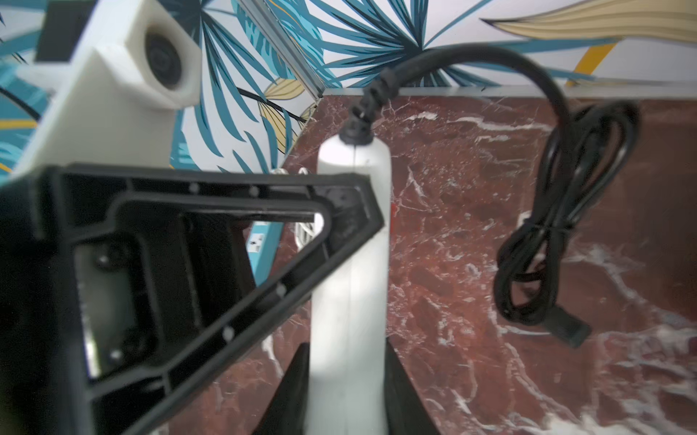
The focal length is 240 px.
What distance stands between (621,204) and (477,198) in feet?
0.390

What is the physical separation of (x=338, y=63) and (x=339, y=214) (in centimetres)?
54.9

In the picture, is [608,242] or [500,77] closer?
[608,242]

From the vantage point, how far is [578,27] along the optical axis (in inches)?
10.34

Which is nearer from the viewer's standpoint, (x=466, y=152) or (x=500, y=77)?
(x=466, y=152)

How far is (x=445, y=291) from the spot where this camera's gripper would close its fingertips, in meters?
0.219

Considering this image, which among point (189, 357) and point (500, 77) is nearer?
point (189, 357)

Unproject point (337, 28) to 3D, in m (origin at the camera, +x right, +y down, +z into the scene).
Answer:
(-0.008, -0.316, 0.448)

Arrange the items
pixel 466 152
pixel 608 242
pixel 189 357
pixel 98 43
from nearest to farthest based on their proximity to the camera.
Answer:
pixel 189 357, pixel 98 43, pixel 608 242, pixel 466 152

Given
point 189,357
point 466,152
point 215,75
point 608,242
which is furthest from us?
point 215,75

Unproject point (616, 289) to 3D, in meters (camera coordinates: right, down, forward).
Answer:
(0.234, 0.060, 0.209)

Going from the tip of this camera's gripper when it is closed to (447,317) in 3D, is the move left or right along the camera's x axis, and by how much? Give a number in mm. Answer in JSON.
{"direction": "right", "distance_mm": 115}

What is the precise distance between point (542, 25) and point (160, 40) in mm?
376

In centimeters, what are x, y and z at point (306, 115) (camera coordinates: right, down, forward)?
(-9.9, -25.0, 66.9)

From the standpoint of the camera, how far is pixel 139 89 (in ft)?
0.308

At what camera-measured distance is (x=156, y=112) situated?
0.349ft

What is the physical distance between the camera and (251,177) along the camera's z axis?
0.223 ft

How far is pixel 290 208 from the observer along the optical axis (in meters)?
0.069

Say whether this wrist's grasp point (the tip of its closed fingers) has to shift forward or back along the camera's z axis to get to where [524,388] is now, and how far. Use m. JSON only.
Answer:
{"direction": "forward", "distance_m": 0.119}

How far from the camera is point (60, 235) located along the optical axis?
0.057 meters

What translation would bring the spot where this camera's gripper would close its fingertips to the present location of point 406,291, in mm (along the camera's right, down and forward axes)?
(78, 39, 207)

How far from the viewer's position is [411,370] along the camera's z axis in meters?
0.266

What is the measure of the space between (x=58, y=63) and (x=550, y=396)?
14.00 inches

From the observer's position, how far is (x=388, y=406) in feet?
0.227

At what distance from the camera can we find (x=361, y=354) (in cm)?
7.2

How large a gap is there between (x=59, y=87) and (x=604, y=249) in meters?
0.375

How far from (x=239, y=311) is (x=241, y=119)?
0.577 m
